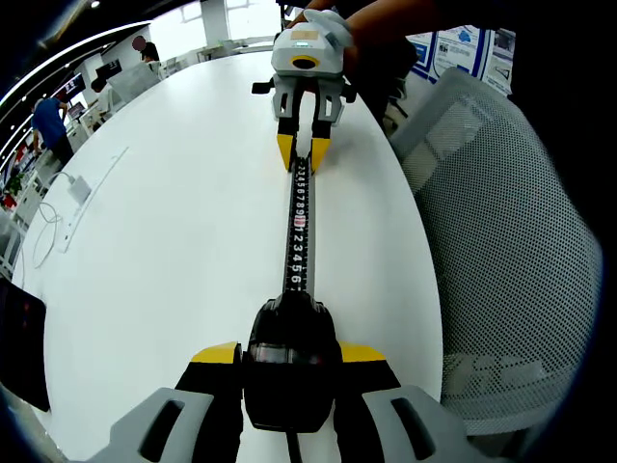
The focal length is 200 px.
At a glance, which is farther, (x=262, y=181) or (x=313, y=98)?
(x=313, y=98)

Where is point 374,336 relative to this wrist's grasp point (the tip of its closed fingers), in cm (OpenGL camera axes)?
(6.4, -2.2, -4.2)

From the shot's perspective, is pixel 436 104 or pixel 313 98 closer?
pixel 436 104

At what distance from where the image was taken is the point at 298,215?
210 millimetres

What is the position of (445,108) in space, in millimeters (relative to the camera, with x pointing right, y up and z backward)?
(246, 224, -214)

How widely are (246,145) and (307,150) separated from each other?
9.7 centimetres

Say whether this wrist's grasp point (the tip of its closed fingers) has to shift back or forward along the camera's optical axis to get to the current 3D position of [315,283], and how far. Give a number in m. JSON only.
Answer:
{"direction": "forward", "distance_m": 0.067}

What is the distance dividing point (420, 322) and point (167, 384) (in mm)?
248

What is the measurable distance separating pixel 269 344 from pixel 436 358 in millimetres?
174

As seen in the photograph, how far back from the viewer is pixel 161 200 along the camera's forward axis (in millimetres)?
237

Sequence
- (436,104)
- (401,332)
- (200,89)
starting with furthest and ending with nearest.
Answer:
(200,89) → (436,104) → (401,332)

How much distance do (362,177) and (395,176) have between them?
5.5 centimetres

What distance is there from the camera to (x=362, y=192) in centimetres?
23.8

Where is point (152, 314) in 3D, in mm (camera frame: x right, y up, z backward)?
(-146, -72, -162)

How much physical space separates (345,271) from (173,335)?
17.6 cm

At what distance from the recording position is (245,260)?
193 mm

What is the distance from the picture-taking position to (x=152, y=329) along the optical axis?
15.4cm

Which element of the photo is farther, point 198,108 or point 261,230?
point 198,108

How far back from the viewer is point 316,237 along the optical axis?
206 millimetres

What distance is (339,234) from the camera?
0.208 m

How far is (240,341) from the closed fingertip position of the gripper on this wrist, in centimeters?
7.0

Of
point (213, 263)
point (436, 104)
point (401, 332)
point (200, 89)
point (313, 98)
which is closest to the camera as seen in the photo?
point (401, 332)

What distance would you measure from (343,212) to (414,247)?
89mm

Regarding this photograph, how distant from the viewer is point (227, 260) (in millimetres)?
193

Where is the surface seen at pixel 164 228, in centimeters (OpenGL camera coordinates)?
(-16.2, 2.0, -21.3)

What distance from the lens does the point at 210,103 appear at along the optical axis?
0.409 m

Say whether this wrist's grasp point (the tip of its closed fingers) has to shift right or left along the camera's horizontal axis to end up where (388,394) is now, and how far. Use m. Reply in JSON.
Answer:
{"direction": "right", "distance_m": 0.030}
